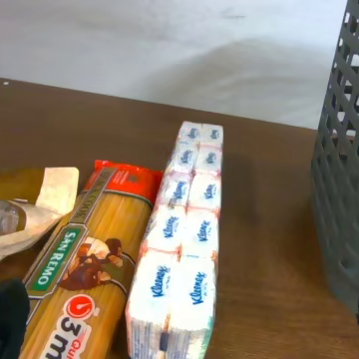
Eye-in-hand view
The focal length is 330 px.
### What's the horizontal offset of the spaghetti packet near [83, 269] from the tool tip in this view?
9.4 cm left

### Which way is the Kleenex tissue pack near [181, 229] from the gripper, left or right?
left

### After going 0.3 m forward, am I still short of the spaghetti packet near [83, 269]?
no

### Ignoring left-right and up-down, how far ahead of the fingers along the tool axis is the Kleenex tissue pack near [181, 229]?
13.6 cm

